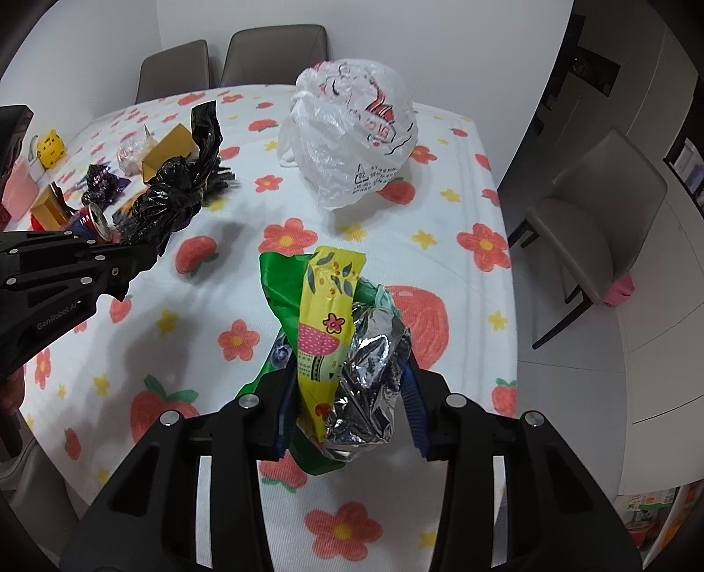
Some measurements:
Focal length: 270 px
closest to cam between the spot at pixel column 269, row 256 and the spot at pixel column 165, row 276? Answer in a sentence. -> It looks like the spot at pixel column 269, row 256 is nearer.
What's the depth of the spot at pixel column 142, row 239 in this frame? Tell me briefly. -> 14.2 centimetres, roughly.
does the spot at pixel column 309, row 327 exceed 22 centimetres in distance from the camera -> No.
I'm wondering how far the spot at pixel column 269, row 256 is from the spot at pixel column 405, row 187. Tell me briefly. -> Just about 25.2 centimetres.
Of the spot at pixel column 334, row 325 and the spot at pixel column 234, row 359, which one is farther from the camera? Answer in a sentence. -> The spot at pixel column 234, row 359 is further.
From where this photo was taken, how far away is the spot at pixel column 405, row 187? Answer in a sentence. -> Its depth is about 30.8 centimetres.
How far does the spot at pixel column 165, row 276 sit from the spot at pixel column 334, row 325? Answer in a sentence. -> My estimate is 22.4 centimetres.
